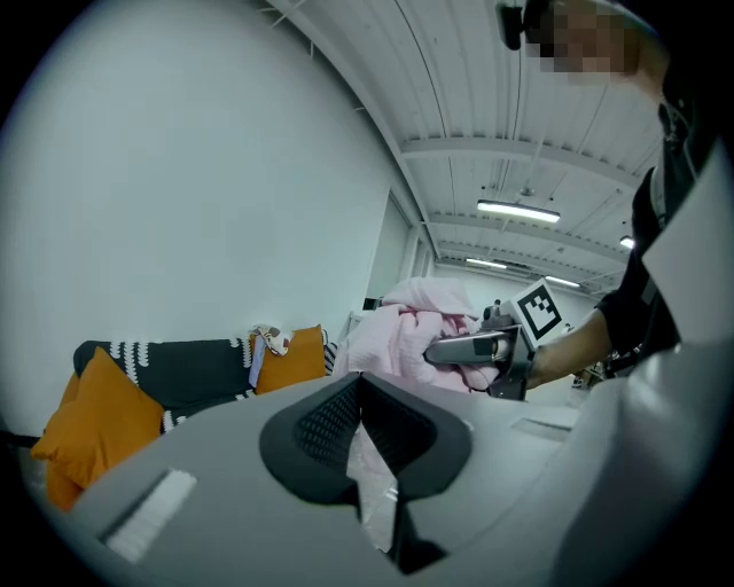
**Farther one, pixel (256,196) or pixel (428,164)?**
Pixel (428,164)

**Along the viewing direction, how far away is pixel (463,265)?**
About 4.55m

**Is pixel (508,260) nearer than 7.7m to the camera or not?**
Yes

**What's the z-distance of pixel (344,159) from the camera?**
About 1.23m

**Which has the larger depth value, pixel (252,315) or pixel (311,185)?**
Pixel (311,185)

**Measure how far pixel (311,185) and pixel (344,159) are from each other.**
About 0.46m

